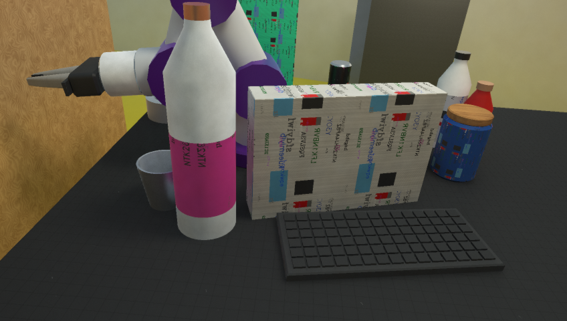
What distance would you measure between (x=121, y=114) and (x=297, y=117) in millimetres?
853

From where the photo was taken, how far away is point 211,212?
0.52 m

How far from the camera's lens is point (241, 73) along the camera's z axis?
64.0 cm

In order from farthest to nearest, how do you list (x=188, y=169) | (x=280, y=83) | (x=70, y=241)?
(x=280, y=83), (x=70, y=241), (x=188, y=169)

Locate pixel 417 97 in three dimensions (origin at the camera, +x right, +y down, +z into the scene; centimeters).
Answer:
(19.7, -9.3, 55.6)

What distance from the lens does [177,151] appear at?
0.48m

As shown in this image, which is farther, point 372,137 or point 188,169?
point 372,137

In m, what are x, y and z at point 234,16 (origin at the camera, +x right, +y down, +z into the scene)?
(-0.080, -0.235, 0.618)

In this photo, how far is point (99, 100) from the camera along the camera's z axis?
1.05m

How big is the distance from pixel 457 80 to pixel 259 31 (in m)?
0.42

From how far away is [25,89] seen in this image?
75.9cm

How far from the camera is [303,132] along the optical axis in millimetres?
537

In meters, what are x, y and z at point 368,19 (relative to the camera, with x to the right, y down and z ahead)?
(0.501, -0.832, 2.231)

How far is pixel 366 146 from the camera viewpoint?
1.891 feet

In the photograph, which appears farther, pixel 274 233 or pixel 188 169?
pixel 274 233

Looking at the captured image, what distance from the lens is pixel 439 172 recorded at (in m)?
0.73

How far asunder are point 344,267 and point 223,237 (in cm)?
17.8

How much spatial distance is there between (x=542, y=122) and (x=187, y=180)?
1.00 m

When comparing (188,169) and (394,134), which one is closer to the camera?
(188,169)

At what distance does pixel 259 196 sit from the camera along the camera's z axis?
1.875ft

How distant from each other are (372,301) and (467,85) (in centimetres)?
53.2

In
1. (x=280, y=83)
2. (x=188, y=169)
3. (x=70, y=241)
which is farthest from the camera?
(x=280, y=83)

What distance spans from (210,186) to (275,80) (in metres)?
0.24
